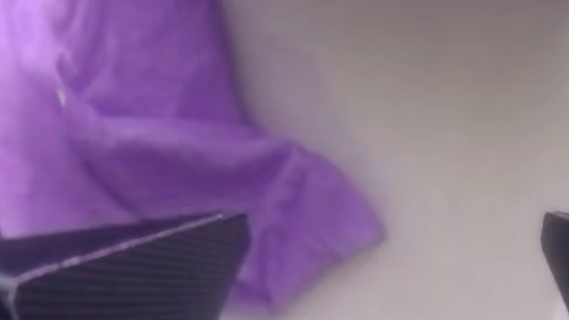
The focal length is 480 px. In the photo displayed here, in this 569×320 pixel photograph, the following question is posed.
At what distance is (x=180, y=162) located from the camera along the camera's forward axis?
26.4cm

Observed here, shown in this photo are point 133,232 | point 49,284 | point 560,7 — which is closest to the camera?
point 49,284

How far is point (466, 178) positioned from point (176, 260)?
0.236 m

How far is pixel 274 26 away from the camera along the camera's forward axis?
0.896 ft

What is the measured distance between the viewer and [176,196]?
0.279 m

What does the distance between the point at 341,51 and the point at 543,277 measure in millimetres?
206

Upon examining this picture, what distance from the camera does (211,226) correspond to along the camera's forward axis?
0.304 feet

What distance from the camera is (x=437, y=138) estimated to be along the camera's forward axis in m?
0.276

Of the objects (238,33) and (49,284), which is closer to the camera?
(49,284)

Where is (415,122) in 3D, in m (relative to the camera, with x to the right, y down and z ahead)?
(0.078, -0.022, 0.275)

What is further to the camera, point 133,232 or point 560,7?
point 560,7

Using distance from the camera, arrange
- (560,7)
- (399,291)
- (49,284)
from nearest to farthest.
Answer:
(49,284), (560,7), (399,291)

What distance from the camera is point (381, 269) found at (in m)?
0.295

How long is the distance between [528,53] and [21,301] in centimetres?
28.9

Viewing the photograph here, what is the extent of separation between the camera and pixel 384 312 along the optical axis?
0.301 meters

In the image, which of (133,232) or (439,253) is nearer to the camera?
(133,232)

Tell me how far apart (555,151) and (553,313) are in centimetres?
12.4

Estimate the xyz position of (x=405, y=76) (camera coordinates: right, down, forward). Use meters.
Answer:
(0.071, -0.049, 0.271)

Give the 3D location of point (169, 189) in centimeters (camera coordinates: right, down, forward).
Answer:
(-6.9, 1.8, 27.6)

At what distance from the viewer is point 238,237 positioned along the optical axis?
0.105 metres

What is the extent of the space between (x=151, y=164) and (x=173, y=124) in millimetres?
26

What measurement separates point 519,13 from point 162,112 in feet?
0.742

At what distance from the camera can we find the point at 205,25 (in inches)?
10.81
